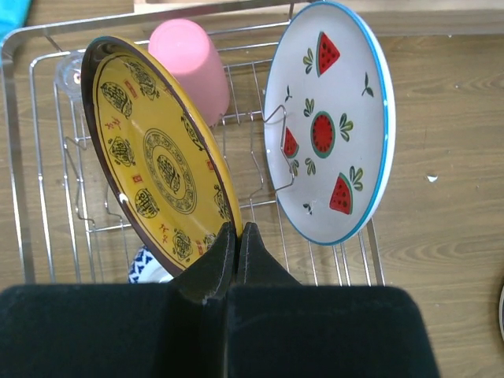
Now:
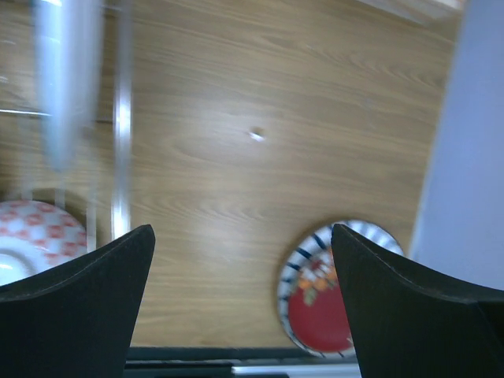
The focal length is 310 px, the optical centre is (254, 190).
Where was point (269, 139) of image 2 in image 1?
[446, 178]
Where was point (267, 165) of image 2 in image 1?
[450, 203]
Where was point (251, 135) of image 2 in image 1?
[428, 178]
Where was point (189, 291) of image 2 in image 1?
hidden
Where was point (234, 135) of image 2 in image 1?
[412, 183]
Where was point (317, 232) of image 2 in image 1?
out of view
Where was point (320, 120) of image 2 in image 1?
[488, 147]
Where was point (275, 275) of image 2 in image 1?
[492, 313]
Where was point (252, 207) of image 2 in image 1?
[447, 246]
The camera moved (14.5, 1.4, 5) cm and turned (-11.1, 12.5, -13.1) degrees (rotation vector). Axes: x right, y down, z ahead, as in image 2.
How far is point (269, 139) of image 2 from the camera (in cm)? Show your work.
In image 1: (446, 178)
Lens distortion: small
Without the rotation = (446, 178) rotated by (11.1, -12.5, 13.1) degrees = (369, 155)
Shift in x = 369 - 269 = 100 px
Pixels from centre = 369 - 254 = 115 px
Depth = (focal length * move right - pixels from centre * move ahead) / shift = (310 * 14.5 - 115 * 5) / 100 = (4495 - 575) / 100 = 3920 / 100 = 39.2 cm
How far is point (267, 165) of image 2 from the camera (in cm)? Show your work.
In image 1: (450, 203)
Lens distortion: small
Without the rotation = (450, 203) rotated by (11.1, -12.5, 13.1) degrees = (365, 177)
Shift in x = 365 - 267 = 98 px
Pixels from centre = 365 - 254 = 111 px
Depth = (focal length * move right - pixels from centre * move ahead) / shift = (310 * 14.5 - 111 * 5) / 98 = (4495 - 555) / 98 = 3940 / 98 = 40.2 cm
